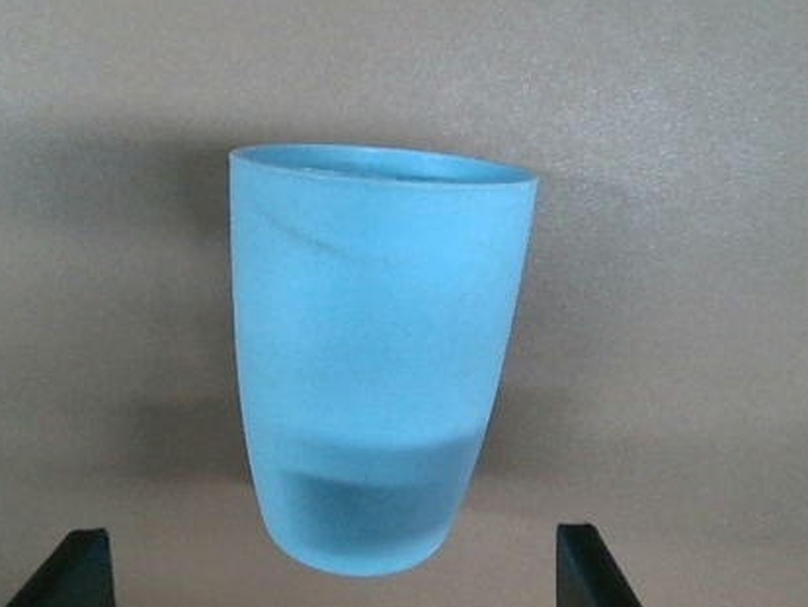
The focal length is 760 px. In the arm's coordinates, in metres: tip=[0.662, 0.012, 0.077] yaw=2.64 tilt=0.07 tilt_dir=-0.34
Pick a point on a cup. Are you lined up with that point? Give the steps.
Cup: at (377, 358)
Spot straight below the gripper: (346, 499)
Offset right in the image ~ 0.008 m
Offset up in the image ~ 0.037 m
Image right, in the arm's axes = (cos(yaw), sin(yaw)) = (cos(2.64), sin(2.64)) = (-0.877, 0.481)
Image up, in the arm's axes = (-sin(yaw), cos(yaw)) = (-0.481, -0.877)
Move = offset right * image right + offset up * image up = 0.008 * (-0.877, 0.481) + 0.037 * (-0.481, -0.877) = (-0.025, -0.029) m
Target = tip + move = (0.662, 0.012) + (-0.025, -0.029) = (0.637, -0.017) m
Distance to move = sqrt((-0.025)**2 + (-0.029)**2) = 0.038 m
Lined up (within 0.02 m)? 0.038 >= 0.02, so no
